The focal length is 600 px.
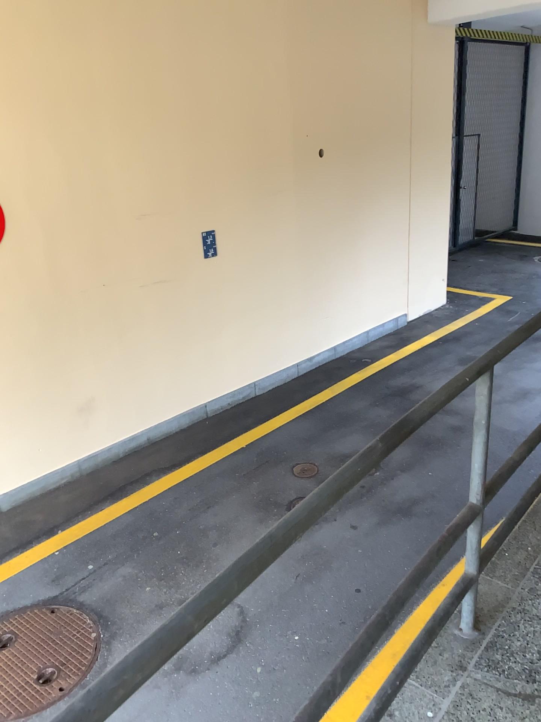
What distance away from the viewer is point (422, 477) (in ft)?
14.2

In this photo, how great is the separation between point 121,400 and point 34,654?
2.14 meters

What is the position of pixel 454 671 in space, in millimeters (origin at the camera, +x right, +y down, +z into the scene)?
(541, 932, 1759)

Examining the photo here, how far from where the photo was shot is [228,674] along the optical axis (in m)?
2.89

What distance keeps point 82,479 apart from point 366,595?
2456 mm

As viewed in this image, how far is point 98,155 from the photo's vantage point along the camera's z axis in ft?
14.1

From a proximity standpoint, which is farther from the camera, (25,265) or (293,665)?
(25,265)

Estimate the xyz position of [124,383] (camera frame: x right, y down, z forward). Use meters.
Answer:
(-1.18, 0.25, 4.87)

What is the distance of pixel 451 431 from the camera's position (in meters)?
4.93

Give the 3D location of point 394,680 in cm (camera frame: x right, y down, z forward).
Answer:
(36, 94, 173)

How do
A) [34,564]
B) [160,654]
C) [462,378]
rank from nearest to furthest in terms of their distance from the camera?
[160,654], [462,378], [34,564]

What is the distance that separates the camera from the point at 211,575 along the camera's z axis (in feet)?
11.4

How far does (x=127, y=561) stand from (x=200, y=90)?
3561 mm

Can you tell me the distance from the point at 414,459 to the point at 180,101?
10.9ft

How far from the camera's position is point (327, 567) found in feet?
11.5

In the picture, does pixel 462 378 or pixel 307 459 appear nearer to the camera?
pixel 462 378

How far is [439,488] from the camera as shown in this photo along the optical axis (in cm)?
416

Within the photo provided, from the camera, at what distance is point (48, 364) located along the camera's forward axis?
4363mm

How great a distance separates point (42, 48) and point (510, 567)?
3.99m

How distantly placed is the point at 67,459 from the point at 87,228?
1.78 meters

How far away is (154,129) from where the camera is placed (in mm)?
4582

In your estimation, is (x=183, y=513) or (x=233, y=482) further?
(x=233, y=482)

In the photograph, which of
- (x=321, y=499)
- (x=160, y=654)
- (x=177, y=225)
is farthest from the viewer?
(x=177, y=225)
